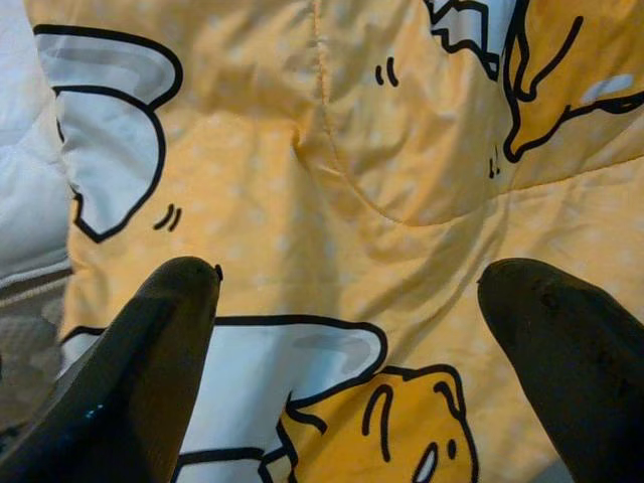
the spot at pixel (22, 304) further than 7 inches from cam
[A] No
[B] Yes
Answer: B
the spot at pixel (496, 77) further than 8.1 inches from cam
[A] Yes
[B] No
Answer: A
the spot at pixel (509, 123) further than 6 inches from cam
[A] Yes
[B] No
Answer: A
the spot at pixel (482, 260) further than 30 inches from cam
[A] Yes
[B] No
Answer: B
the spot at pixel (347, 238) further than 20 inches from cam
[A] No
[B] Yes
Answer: A
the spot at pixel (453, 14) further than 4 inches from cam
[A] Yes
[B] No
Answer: A
